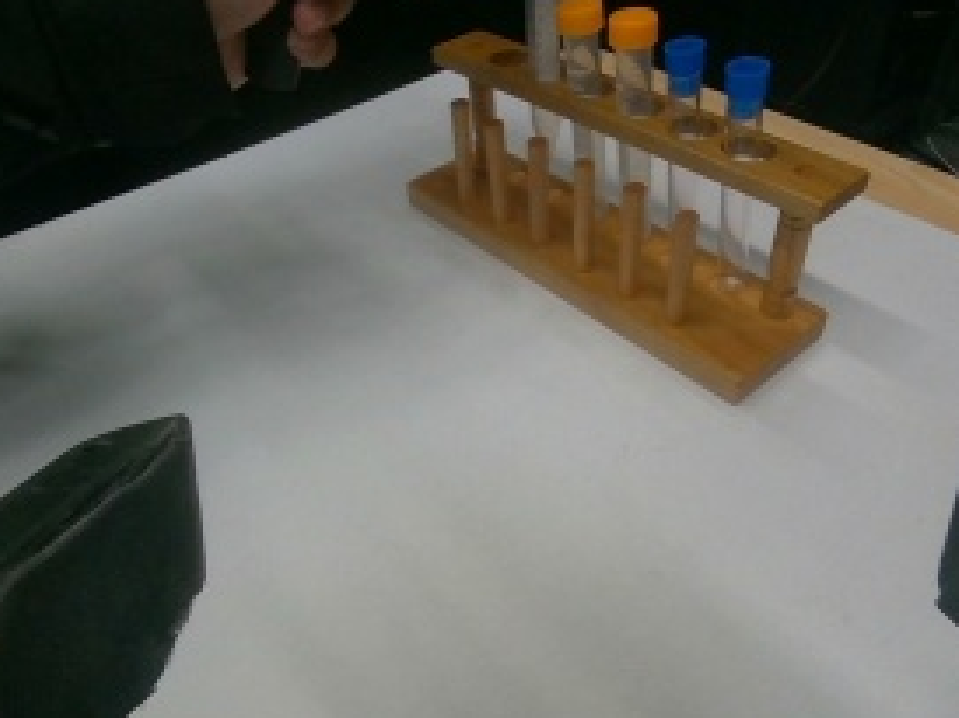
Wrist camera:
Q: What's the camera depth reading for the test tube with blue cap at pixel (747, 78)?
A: 289 millimeters.
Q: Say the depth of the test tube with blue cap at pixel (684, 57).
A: Roughly 308 millimeters from the viewpoint.
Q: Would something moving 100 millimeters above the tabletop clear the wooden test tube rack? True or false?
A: True.
